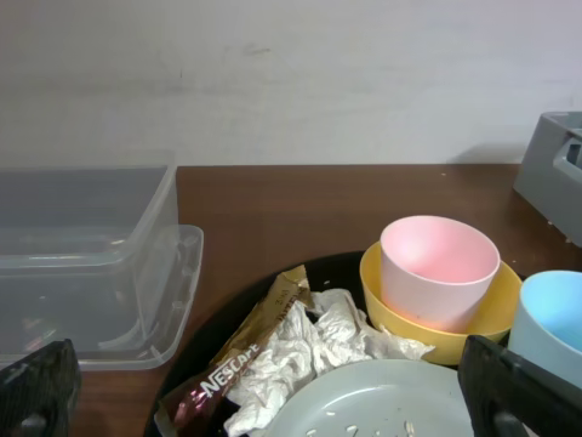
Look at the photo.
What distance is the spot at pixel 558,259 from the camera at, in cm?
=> It's roughly 42.2 centimetres from the lens.
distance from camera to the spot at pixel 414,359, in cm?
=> Maybe 28.1 centimetres.
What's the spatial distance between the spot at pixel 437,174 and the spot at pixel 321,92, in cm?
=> Straight line: 21.1 centimetres.
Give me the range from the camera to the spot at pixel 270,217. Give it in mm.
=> Close to 487 millimetres.
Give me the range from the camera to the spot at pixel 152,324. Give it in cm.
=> Depth: 32.2 centimetres.
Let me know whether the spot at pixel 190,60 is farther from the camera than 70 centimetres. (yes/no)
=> No
